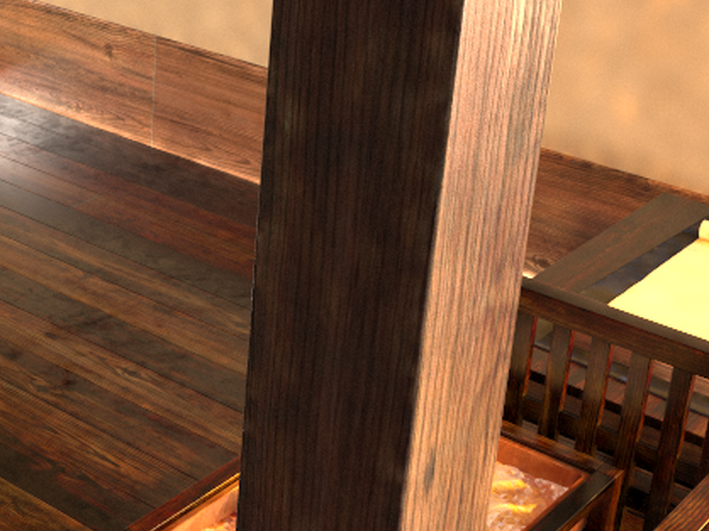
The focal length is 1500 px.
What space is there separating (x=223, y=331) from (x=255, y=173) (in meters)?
0.85

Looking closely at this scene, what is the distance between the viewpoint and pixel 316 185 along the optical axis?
2.59 feet

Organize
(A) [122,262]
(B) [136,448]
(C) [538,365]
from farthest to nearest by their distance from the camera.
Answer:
(A) [122,262] > (B) [136,448] > (C) [538,365]

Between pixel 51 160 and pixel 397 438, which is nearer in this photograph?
pixel 397 438

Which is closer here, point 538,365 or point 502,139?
point 502,139

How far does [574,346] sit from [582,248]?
1.35ft

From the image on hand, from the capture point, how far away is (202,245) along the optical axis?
3.56 meters

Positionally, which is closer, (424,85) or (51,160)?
(424,85)

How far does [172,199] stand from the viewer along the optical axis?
149 inches

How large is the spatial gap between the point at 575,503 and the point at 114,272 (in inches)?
58.8

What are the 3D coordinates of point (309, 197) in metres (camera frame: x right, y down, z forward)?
(-0.02, -0.04, 0.79)

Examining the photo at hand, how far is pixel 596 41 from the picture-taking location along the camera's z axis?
3298 millimetres

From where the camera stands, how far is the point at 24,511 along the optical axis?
253 cm

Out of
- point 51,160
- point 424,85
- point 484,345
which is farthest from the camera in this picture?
point 51,160

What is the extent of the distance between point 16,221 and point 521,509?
1.77 metres

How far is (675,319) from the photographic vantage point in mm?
2664

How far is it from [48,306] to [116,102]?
1.09 meters

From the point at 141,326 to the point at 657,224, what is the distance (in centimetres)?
106

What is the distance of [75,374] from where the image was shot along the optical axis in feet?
9.71

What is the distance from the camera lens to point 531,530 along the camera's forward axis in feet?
6.96

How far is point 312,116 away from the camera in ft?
2.55

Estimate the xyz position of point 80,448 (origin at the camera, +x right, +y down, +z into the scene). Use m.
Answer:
(-0.50, 0.33, 2.72)

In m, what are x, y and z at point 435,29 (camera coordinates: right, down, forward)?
(0.04, -0.11, 0.72)
